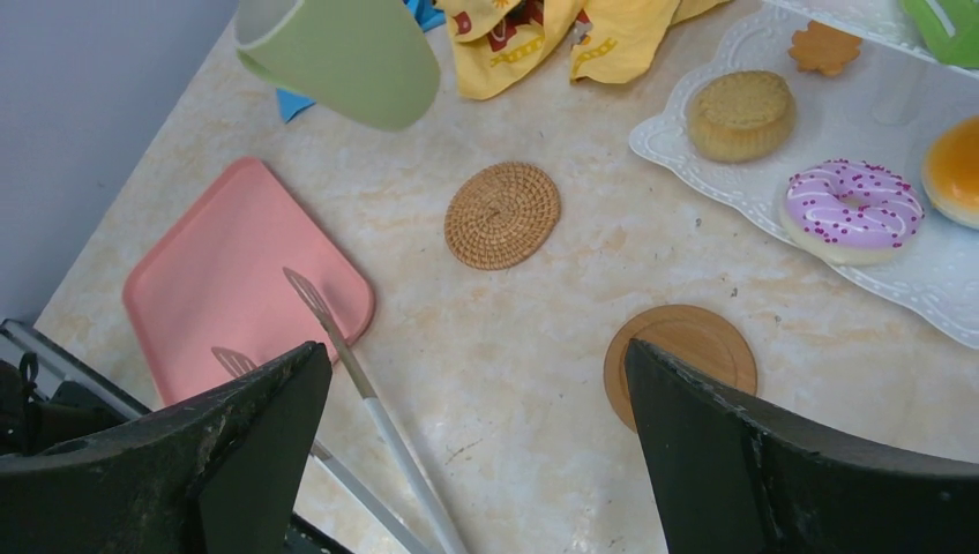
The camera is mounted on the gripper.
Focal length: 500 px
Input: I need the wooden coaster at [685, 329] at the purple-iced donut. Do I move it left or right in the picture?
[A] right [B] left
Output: A
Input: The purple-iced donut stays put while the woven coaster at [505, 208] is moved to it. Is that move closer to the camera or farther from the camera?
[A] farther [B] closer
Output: B
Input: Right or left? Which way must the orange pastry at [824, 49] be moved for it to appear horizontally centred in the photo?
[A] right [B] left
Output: B
